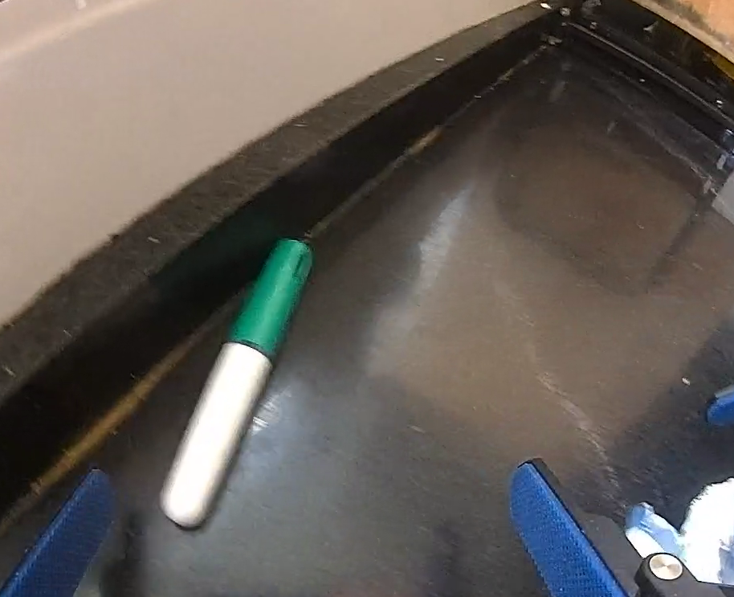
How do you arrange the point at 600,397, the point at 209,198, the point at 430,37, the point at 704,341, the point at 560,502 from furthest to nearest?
the point at 430,37, the point at 704,341, the point at 600,397, the point at 209,198, the point at 560,502

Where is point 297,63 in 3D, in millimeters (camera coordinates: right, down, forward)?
(-21, -78, 149)

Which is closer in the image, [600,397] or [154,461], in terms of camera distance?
[154,461]

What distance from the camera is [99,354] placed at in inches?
4.44

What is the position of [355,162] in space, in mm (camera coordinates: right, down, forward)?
(-4, -54, 190)

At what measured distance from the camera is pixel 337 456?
0.442 ft

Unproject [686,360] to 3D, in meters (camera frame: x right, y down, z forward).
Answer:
(0.144, 0.025, 0.186)

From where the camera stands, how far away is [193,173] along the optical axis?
136 mm

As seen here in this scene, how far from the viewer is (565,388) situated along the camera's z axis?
165 mm

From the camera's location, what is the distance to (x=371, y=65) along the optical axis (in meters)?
0.192

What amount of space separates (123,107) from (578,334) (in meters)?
0.172

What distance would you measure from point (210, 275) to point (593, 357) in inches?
5.57

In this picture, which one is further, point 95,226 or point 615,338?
point 615,338

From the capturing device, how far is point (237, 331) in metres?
0.142

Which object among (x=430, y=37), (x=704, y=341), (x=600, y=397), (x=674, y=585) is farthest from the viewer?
(x=430, y=37)

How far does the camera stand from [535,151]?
26.3 cm

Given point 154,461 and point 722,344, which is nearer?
point 154,461

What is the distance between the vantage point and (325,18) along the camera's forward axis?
0.147 metres

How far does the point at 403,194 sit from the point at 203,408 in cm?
12.9

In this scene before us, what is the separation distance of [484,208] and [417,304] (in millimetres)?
70

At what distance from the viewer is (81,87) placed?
0.085m

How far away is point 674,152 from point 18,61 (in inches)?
16.16

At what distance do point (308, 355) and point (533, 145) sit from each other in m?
0.195
